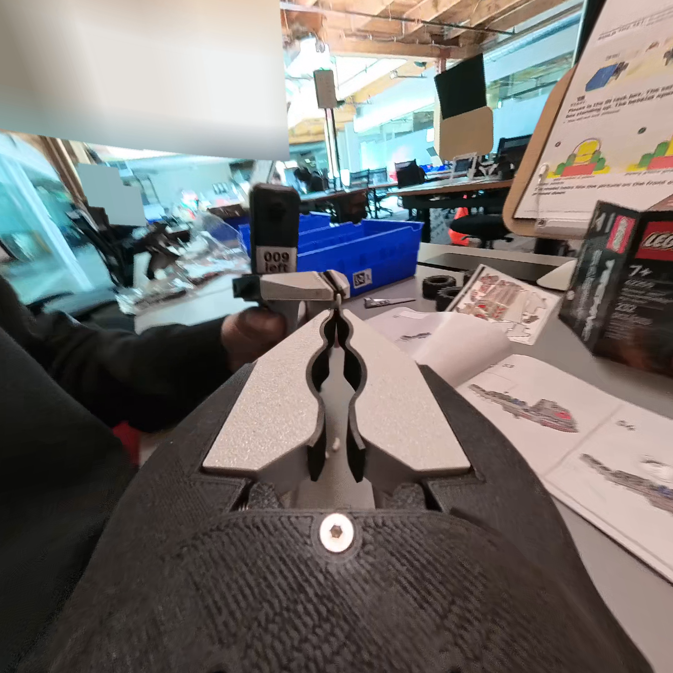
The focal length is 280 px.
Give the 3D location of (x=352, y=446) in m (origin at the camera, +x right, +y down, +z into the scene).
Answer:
(0.004, 0.030, 0.077)

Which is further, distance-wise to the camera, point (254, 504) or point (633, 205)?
point (633, 205)

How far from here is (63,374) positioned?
0.852 ft

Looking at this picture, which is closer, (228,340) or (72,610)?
(72,610)

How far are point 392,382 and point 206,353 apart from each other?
8.92 inches

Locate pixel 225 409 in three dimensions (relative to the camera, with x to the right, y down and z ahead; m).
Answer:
(-0.031, 0.020, 0.078)

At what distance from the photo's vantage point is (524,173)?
431 millimetres

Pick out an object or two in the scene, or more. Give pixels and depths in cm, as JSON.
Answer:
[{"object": "black lego box", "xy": [630, 287], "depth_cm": 25.3}]

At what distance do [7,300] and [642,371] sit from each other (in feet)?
1.881

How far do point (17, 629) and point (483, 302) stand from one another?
472 mm

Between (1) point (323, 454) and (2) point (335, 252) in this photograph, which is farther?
(2) point (335, 252)

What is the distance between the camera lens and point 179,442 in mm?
69

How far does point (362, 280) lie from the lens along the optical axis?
0.529 m

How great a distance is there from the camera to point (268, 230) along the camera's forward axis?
261mm

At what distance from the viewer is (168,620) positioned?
0.040m

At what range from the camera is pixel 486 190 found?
172.1 cm

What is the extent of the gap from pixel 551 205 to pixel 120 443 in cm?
57.4

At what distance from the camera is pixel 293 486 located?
0.074m
